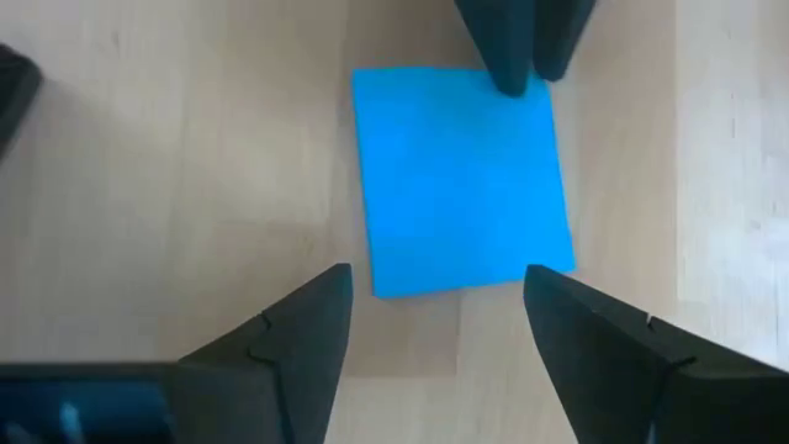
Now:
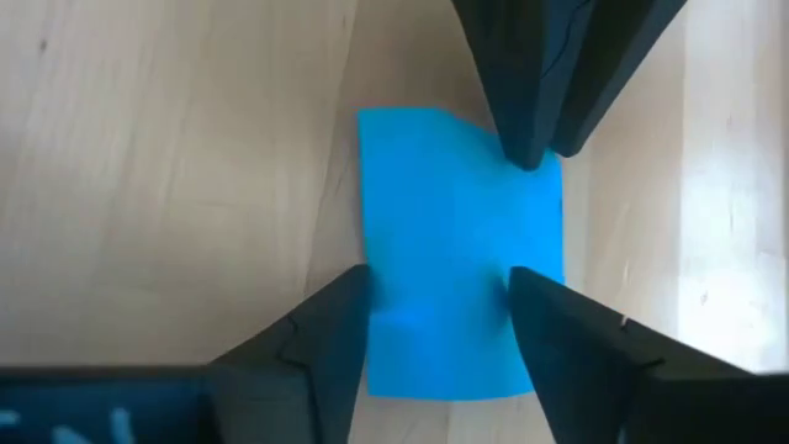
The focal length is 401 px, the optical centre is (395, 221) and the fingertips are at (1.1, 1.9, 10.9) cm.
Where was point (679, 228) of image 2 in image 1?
[675, 141]
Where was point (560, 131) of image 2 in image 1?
[538, 53]
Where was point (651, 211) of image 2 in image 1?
[645, 127]
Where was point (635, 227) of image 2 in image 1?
[629, 144]
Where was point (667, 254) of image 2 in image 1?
[663, 167]
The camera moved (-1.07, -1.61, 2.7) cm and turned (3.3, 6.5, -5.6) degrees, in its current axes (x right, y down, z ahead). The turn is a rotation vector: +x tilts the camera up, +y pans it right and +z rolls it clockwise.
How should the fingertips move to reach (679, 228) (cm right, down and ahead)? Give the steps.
In image 1: (675, 141)
Lens distortion: small
With the camera's turn undone = (675, 141) rotated by (-3.3, -6.5, 5.6) degrees = (615, 193)
Parallax in x = 615 − 679 = -64 px
Pixels from centre = 615 − 395 = 220 px
Depth = (focal length × move right − pixels from centre × move ahead) ÷ parallax = (401 × (-1.07) − 220 × 2.7) ÷ (-64) = (-429.07 − 594) ÷ (-64) = -1023.07 ÷ (-64) = 16.0 cm
Right of the camera = (x − centre x) × depth ÷ focal length = (679 − 395) × 16.0 ÷ 401 = 11.3 cm
Down from the camera = (y − centre y) × depth ÷ focal length = (228 − 221) × 16.0 ÷ 401 = 0.3 cm
Offset = (right, down, depth) − fingertips = (11.3, 0.3, 16.0) − (1.1, 1.9, 10.9) = (10.2, -1.6, 5.1) cm
Between the fingers? no
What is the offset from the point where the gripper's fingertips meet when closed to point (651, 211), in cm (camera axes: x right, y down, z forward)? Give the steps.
In image 1: (645, 127)
Lens distortion: small
With the camera's turn undone = (645, 127) rotated by (-3.3, -6.5, 5.6) degrees = (590, 177)
Parallax in x = 590 − 651 = -61 px
Pixels from centre = 590 − 395 = 195 px
Depth = (focal length × move right − pixels from centre × move ahead) ÷ parallax = (401 × (-1.07) − 195 × 2.7) ÷ (-61) = (-429.07 − 526.5) ÷ (-61) = -955.57 ÷ (-61) = 15.7 cm
Right of the camera = (x − centre x) × depth ÷ focal length = (651 − 395) × 15.7 ÷ 401 = 10.0 cm
Down from the camera = (y − centre y) × depth ÷ focal length = (211 − 221) × 15.7 ÷ 401 = -0.4 cm
Offset = (right, down, depth) − fingertips = (10.0, -0.4, 15.7) − (1.1, 1.9, 10.9) = (8.9, -2.3, 4.8) cm
Between the fingers? no
